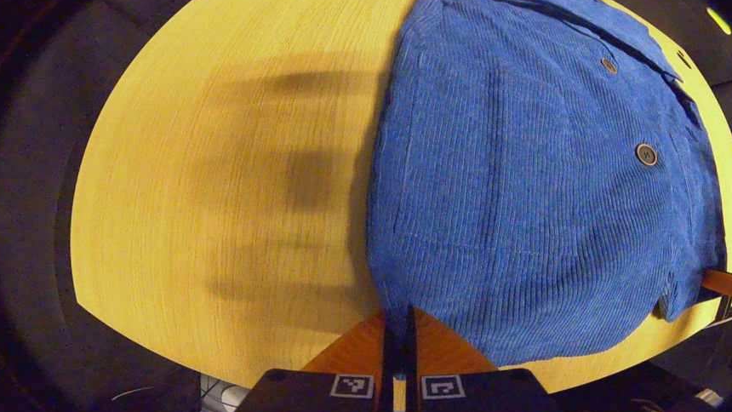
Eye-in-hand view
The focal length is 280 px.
depth at the shirt @ (528, 179): 15.1 cm
measured depth of the surface at (601, 118): 15.0 cm
the surface at (511, 304) camera range: 13.5 cm
camera-to-surface at (500, 290) distance: 13.9 cm
